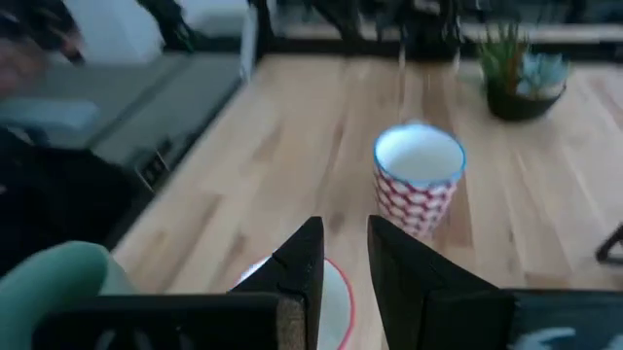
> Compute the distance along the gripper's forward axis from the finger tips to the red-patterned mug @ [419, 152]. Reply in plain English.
The fingertips would draw even with the red-patterned mug @ [419, 152] after a forward move of 226mm.
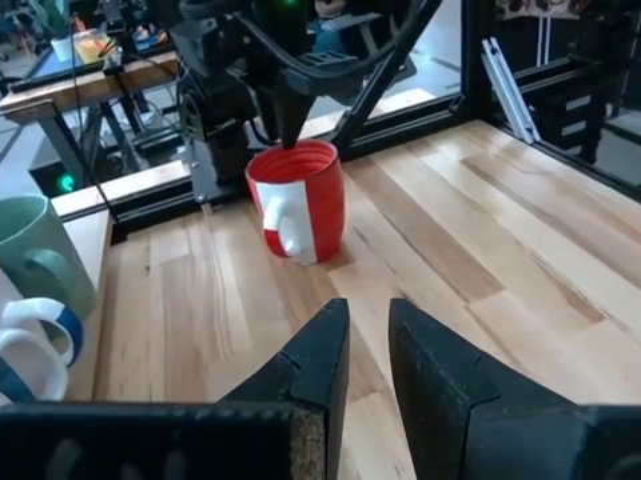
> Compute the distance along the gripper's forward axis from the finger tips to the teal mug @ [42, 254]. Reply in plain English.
The fingertips would draw even with the teal mug @ [42, 254] after a forward move of 189mm.
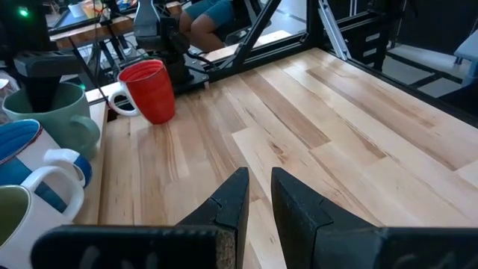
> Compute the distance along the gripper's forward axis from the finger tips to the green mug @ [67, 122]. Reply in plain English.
The fingertips would draw even with the green mug @ [67, 122] after a forward move of 198mm.
